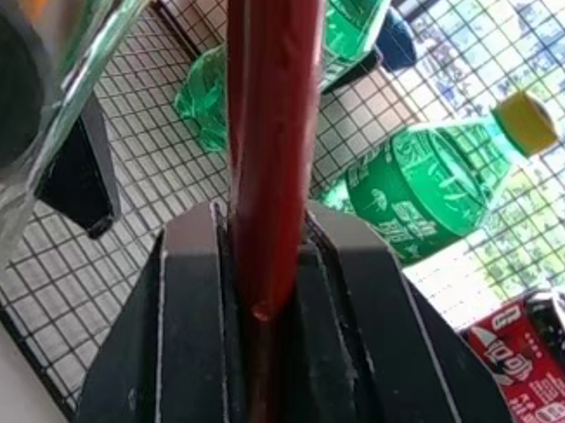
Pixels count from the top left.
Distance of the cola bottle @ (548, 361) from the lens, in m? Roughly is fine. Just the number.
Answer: 0.34
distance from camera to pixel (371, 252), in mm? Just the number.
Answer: 78
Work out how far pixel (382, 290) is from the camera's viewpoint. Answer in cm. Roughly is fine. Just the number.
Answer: 7
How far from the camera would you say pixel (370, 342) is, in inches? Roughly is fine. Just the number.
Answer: 3
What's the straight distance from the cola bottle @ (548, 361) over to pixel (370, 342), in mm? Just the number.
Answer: 305
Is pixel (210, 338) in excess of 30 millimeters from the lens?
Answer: Yes.
